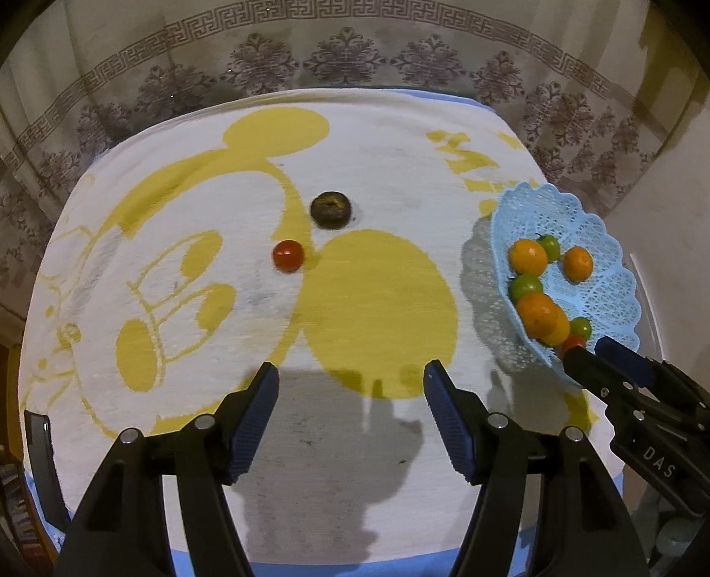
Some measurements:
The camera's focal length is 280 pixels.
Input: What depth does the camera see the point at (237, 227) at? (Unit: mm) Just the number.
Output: 262
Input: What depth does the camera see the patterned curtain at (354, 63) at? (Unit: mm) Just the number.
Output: 373
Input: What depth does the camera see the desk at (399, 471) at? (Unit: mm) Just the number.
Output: 181
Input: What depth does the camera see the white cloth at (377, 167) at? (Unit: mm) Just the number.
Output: 299
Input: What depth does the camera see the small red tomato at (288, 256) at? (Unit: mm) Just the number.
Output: 231
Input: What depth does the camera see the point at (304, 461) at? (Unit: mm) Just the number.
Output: 181
